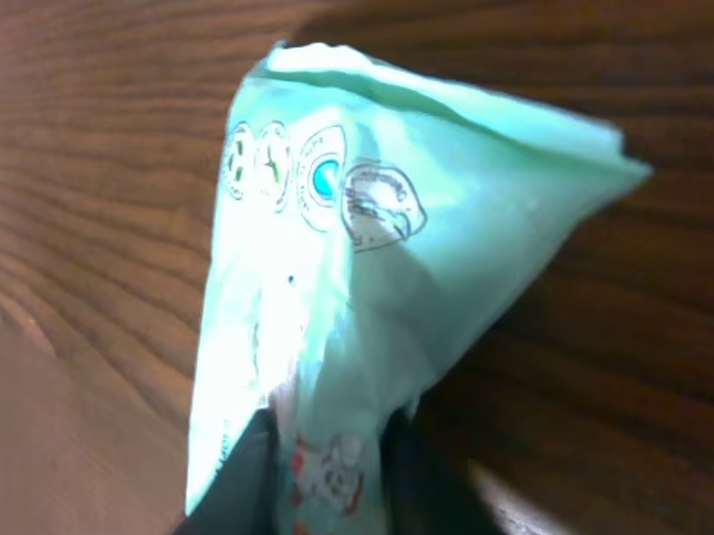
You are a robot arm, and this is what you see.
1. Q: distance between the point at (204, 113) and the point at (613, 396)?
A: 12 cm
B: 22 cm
A
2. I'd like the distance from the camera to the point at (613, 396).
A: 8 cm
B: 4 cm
A
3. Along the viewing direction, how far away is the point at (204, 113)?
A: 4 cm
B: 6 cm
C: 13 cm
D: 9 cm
C
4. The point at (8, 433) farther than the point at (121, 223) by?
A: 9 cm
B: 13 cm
A
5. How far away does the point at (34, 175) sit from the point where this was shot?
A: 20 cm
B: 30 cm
A
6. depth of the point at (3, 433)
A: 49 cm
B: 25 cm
B
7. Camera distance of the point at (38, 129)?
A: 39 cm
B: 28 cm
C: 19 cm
C
